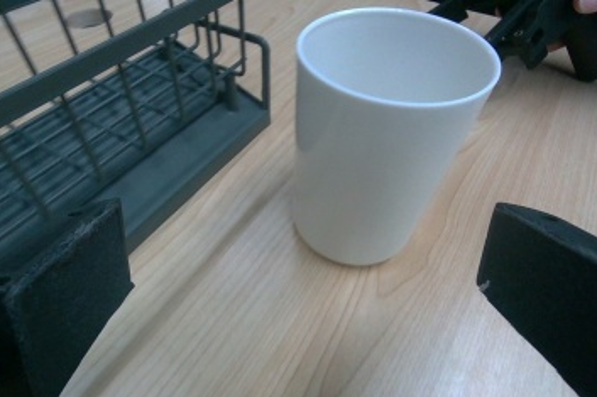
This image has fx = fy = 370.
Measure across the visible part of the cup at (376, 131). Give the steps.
Real size ≈ 6.5 cm
Edges: (297, 86), (445, 170)
Size in pixels = sqrt((445 - 297)^2 + (170 - 86)^2) = 170 px
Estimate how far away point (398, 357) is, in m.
0.16
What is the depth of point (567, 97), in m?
0.29
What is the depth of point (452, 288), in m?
0.18
